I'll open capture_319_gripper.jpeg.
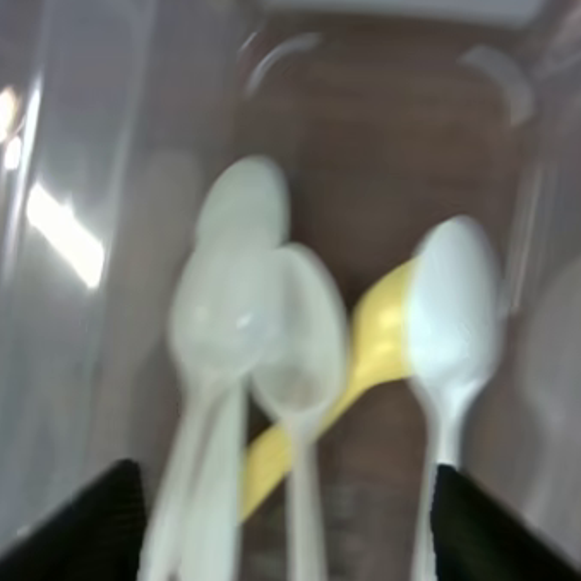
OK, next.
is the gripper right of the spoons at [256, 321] Yes
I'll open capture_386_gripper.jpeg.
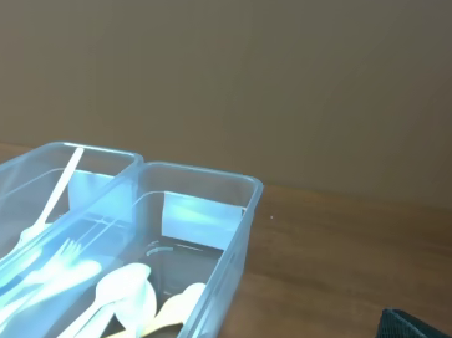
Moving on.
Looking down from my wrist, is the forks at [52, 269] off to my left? Yes
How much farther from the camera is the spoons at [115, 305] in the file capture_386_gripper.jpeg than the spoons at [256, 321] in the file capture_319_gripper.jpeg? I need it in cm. 16.0 cm
